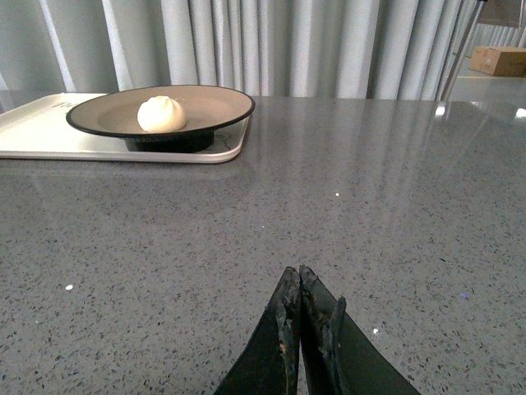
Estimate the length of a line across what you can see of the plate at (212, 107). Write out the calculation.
True size ≈ 21.1 cm
Edge pixels: (67, 120), (254, 107)
Apparent size = sqrt((254 - 67)^2 + (120 - 107)^2) = 187 px
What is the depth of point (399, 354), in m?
0.177
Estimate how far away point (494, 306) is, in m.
0.205
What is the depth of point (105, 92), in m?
0.700
